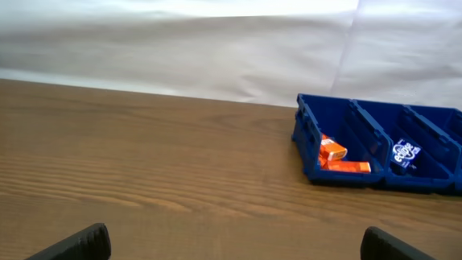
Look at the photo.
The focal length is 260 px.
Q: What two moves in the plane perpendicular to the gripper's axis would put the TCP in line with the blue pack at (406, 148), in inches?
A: right by 9.8 / down by 4.1
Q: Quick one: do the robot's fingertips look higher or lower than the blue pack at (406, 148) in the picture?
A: lower
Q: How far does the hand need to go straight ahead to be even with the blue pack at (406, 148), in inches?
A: 11.6
